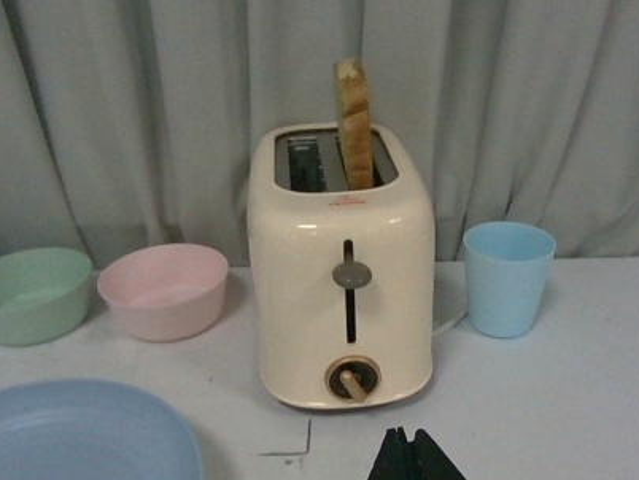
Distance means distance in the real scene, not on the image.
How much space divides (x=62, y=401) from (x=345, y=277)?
0.766 feet

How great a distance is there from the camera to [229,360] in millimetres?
540

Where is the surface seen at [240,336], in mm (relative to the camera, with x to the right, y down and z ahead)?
(-71, 88, 572)

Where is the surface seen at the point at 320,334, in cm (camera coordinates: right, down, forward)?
(0.1, 6.4, 42.3)

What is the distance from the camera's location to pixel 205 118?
1.894ft

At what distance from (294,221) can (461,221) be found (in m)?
0.285

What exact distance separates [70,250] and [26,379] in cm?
14.7

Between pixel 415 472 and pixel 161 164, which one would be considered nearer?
pixel 415 472

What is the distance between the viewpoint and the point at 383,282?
1.350ft

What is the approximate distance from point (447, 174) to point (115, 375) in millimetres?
354

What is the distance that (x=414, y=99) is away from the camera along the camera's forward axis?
0.560 m

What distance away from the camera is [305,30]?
54.6 cm

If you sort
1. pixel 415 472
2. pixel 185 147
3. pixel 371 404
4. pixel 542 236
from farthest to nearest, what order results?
pixel 185 147
pixel 542 236
pixel 371 404
pixel 415 472

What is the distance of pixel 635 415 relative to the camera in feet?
1.487

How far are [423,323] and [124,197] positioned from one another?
341mm

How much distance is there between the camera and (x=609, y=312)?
0.579 m

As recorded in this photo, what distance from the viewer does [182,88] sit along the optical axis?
0.564 metres

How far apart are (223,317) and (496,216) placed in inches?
11.22

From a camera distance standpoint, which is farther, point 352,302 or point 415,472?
point 352,302

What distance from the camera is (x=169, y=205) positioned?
2.088ft

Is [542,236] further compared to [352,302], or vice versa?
[542,236]

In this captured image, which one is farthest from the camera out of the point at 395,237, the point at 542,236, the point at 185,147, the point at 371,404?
the point at 185,147

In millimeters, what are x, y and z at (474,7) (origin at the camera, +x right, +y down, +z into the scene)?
(130, -194, 546)
